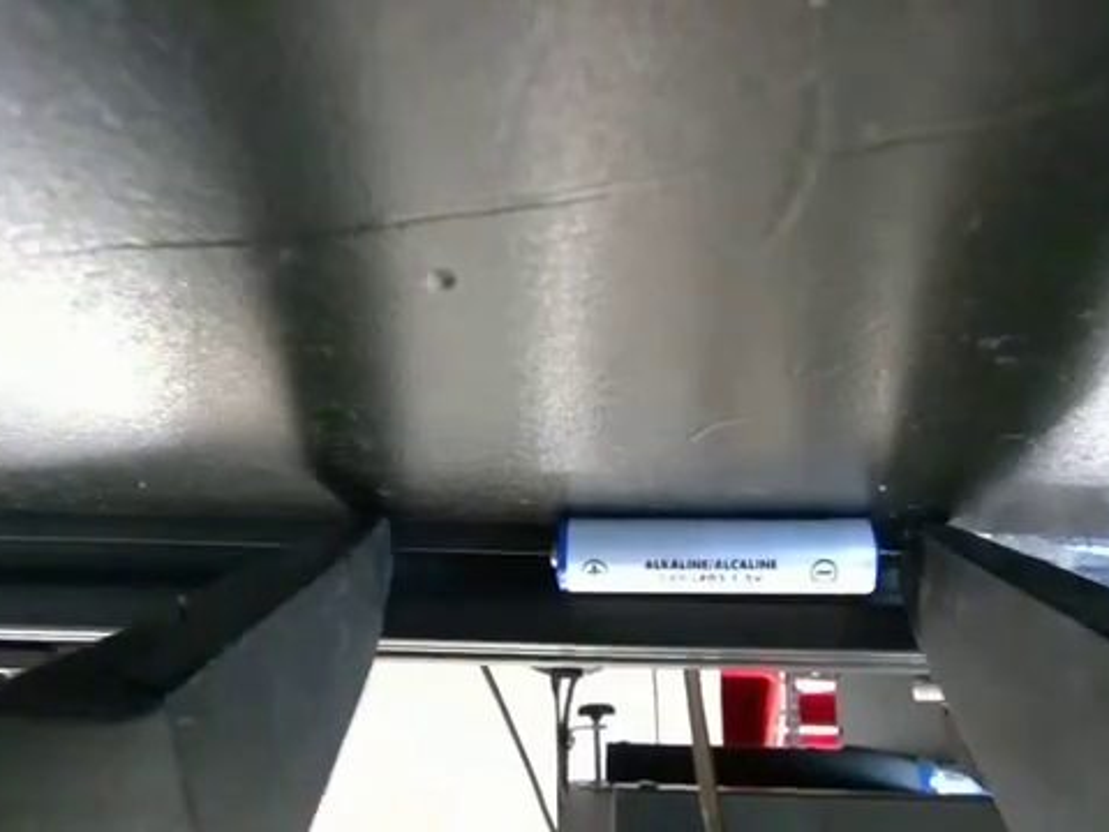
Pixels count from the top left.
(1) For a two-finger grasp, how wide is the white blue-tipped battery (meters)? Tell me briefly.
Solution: 0.010 meters, roughly.
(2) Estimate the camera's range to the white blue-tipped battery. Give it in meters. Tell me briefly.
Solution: It's roughly 0.105 meters from the lens.
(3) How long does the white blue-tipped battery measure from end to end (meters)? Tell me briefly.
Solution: Looks like 0.045 meters.
